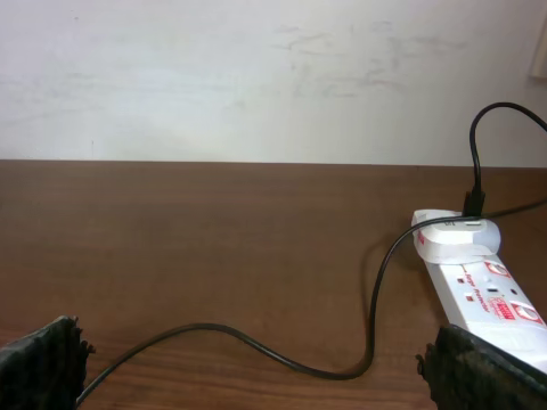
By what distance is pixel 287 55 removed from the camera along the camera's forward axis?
0.551 meters

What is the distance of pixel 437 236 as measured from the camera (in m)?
0.346

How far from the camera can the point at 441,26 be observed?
1.717 feet

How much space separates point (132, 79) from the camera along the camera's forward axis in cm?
57.9

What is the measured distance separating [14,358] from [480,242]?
1.199ft

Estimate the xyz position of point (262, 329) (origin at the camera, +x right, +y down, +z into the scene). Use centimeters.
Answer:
(-1.0, 10.6, 31.6)

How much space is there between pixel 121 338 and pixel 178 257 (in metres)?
0.115

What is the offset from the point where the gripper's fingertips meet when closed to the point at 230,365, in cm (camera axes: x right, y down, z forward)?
(-2.9, 8.9, 19.0)

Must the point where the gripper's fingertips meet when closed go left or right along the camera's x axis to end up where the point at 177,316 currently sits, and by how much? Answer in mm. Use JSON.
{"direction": "left", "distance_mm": 83}

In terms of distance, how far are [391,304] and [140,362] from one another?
0.222 m

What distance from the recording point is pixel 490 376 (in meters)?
0.073

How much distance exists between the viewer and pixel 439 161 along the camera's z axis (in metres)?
0.621

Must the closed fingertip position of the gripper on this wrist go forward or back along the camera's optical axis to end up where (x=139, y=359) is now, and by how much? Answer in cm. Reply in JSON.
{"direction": "forward", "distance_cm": 19.3}

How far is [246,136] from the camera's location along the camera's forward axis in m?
0.616

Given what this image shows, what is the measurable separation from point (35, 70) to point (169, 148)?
24.4 centimetres

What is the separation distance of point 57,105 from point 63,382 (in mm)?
646

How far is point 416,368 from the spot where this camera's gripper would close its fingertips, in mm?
237

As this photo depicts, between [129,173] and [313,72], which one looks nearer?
[313,72]

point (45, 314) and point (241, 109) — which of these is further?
point (241, 109)

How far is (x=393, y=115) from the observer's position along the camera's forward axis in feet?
1.930

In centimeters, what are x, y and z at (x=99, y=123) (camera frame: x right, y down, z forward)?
(-29.8, -14.0, 61.9)

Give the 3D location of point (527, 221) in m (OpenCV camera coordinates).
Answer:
(0.313, 0.020, 0.467)

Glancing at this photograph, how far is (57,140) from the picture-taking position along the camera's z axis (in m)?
0.638

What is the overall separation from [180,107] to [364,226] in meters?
0.351

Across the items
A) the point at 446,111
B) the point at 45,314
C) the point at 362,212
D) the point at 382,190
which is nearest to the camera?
the point at 45,314

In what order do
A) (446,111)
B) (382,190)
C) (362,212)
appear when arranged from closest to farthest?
(362,212)
(382,190)
(446,111)
